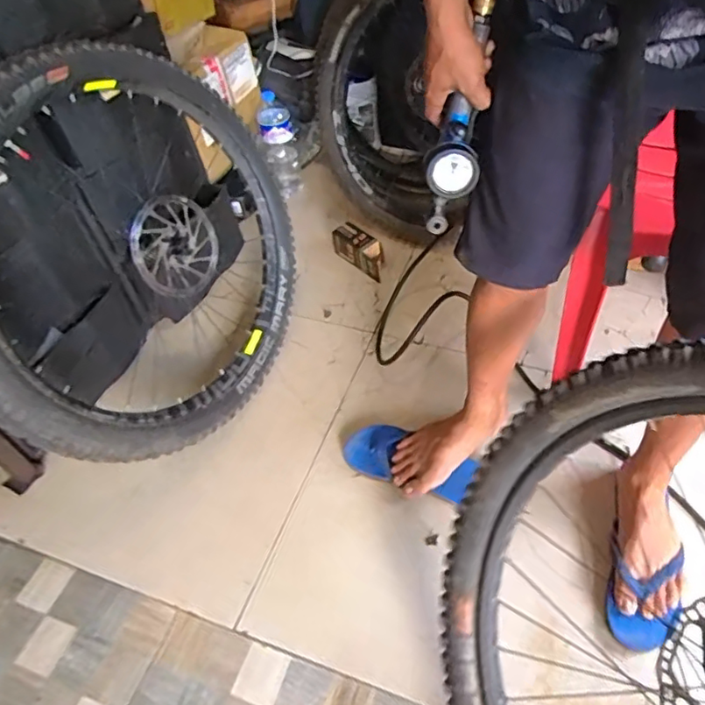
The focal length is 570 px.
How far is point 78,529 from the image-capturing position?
3.530 feet

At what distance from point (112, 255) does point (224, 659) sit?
73.2 cm

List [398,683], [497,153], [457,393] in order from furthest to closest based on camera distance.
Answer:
[457,393] > [398,683] > [497,153]

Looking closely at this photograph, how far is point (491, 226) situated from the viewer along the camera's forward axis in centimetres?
66.9

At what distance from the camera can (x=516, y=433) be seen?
2.295ft

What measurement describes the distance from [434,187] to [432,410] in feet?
1.908

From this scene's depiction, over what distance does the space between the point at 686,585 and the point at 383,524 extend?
0.469m

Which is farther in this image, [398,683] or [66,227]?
[66,227]

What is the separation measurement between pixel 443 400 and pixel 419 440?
0.396 ft

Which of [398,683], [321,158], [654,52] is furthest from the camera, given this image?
[321,158]

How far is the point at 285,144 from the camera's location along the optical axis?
60.52 inches

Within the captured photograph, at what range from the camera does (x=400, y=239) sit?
1.451 meters

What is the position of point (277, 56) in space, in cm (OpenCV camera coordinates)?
(-19.4, -77.9, 140.3)

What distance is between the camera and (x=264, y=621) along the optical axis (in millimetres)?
955

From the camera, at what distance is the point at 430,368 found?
3.839ft

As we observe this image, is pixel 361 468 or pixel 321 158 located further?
pixel 321 158

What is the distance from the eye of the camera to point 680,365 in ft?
1.819

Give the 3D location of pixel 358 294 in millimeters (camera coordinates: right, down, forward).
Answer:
(21, -145, 1335)

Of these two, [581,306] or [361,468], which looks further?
[361,468]

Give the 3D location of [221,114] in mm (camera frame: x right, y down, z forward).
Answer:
(-250, -465, 1064)

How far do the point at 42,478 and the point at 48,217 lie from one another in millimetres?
483

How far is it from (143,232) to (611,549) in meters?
0.896

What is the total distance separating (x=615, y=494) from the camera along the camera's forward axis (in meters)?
0.950
